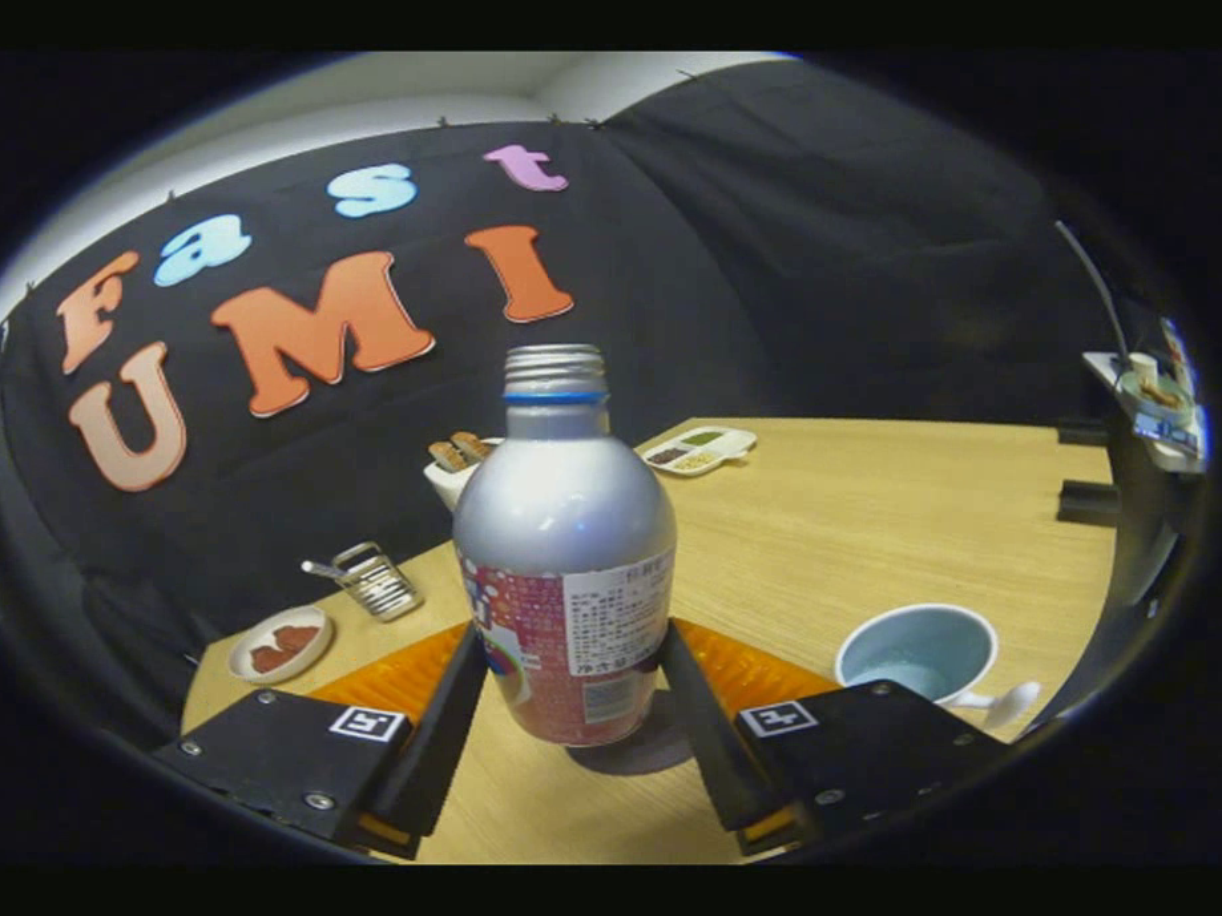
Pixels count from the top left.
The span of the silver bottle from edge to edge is 6 centimetres.
